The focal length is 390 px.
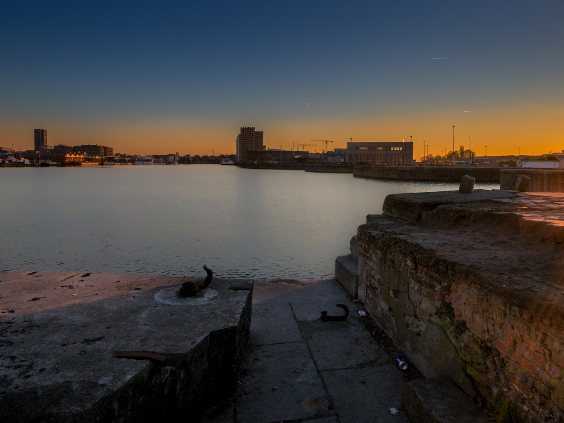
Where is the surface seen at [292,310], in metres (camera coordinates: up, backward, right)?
(-1.46, -5.70, 0.17)

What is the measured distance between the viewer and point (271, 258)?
1232cm

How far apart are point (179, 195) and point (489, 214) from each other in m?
35.4

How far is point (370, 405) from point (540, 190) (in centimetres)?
2017

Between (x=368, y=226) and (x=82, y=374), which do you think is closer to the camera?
(x=82, y=374)

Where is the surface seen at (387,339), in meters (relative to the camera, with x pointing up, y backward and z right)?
(-1.53, -4.55, 1.28)

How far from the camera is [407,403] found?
10.1 ft

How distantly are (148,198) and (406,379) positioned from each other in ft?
110

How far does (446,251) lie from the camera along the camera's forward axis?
363 centimetres

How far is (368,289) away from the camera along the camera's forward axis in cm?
540

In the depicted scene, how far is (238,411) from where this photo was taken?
3296 millimetres

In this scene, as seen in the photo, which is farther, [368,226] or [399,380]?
[368,226]

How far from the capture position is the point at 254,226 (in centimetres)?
1910

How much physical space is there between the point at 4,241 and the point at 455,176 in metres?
55.6

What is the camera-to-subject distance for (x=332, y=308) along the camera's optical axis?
5765mm

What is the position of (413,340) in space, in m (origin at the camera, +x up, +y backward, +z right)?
(-1.31, -3.83, 1.35)

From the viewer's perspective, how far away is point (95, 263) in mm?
11866

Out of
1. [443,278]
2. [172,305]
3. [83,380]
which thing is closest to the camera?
[83,380]

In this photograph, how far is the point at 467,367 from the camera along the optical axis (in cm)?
283

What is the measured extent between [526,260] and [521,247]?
0.54m

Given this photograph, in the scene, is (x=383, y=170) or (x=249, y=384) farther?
(x=383, y=170)

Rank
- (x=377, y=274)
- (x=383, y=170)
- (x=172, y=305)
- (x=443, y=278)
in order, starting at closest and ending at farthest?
1. (x=443, y=278)
2. (x=172, y=305)
3. (x=377, y=274)
4. (x=383, y=170)

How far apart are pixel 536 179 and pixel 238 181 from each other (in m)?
50.2
